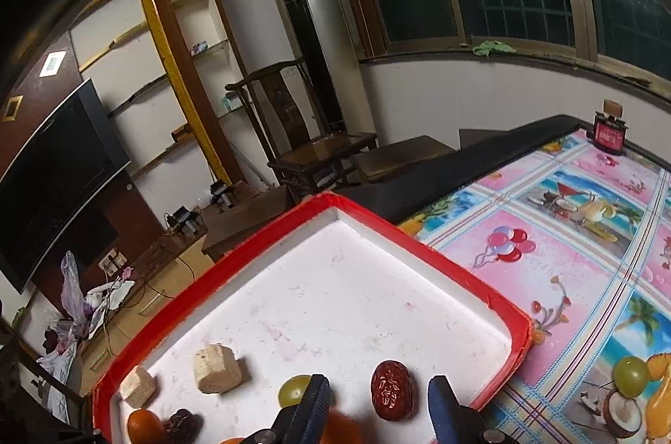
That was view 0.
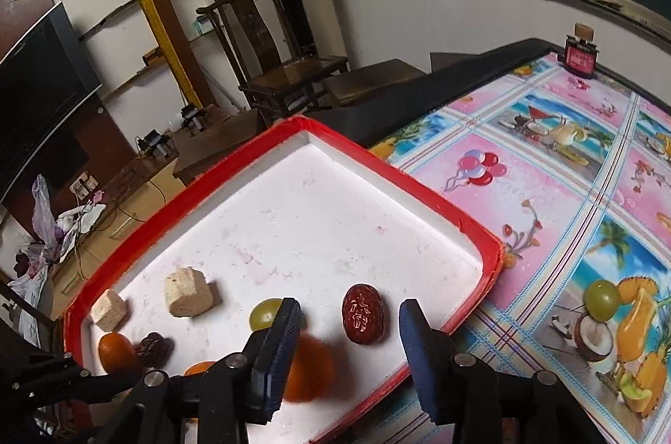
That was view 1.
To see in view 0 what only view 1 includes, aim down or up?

down

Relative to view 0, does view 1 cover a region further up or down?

down

